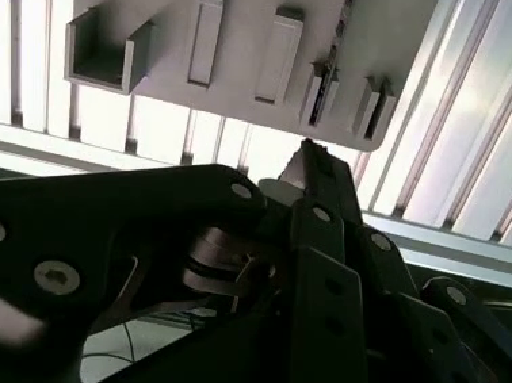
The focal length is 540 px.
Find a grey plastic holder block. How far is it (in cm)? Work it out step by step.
Pixel: (283, 42)
Edges: (267, 102), (291, 9)
Size in pixels = √((291 − 267)² + (102 − 9)²) = 96 px
Actual size ≈ 5.7 cm
Depth = focal length × actual size ÷ size in pixels = 540 × 5.7 ÷ 96 = 32.1 cm
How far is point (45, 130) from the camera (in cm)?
37.6
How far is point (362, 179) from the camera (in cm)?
38.5
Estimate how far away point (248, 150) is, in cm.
37.7
